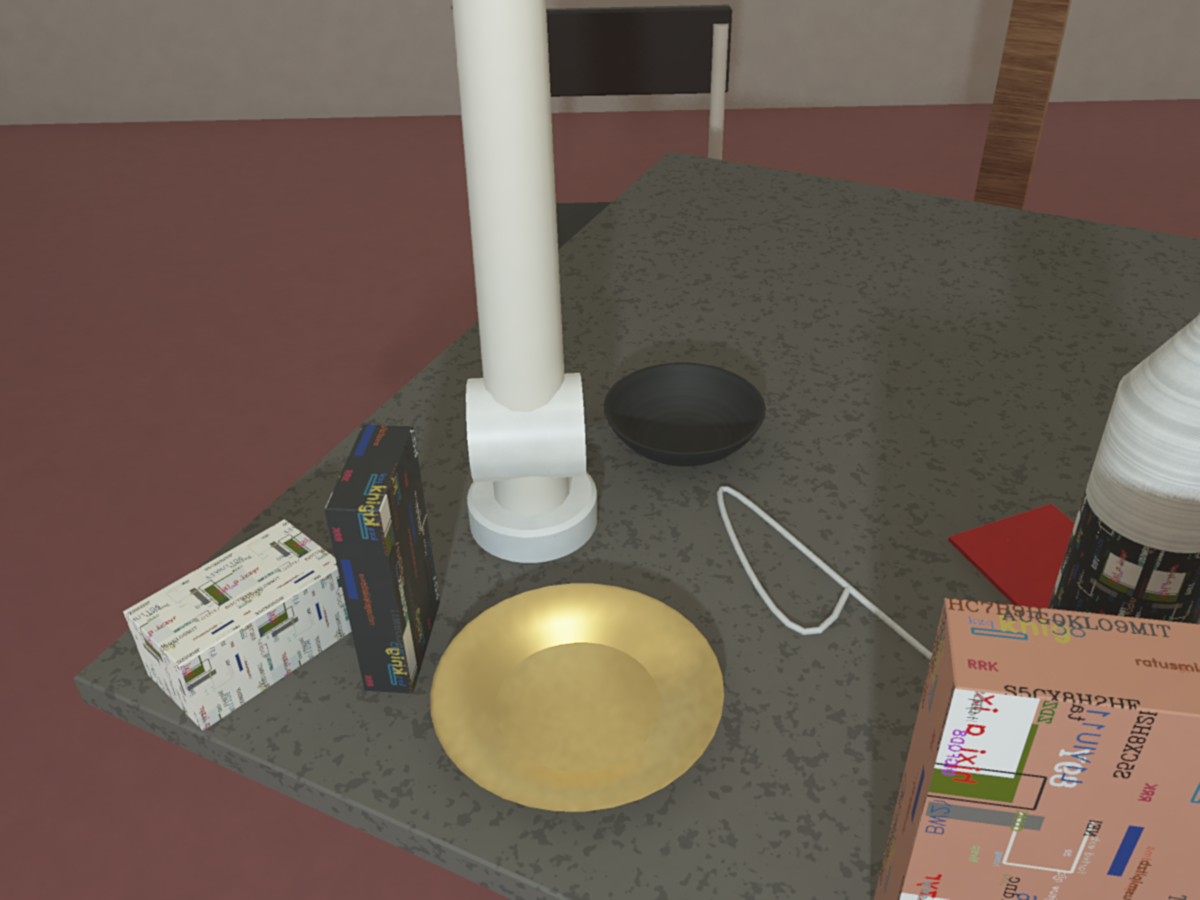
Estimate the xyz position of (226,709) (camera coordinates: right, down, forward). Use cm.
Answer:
(-25.9, 18.0, 76.0)

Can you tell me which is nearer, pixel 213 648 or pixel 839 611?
pixel 213 648

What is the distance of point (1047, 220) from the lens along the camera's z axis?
4.476 ft

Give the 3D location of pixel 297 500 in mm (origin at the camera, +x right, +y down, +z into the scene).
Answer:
(-263, 44, 951)

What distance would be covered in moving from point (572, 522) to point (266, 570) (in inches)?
9.26

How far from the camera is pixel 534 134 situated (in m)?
0.743

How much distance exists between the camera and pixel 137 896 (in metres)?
1.545

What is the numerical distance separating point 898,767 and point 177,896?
4.003 feet

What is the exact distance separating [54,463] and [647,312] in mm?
1703

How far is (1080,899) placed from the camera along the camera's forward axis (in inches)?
19.90

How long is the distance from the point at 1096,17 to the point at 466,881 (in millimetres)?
3666

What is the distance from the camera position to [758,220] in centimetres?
138.0

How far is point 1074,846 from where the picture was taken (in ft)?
1.587

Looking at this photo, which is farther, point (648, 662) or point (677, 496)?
point (677, 496)

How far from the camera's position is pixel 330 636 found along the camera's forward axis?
0.809 meters

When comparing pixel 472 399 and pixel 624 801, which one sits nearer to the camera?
pixel 624 801

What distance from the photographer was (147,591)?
2.040 meters
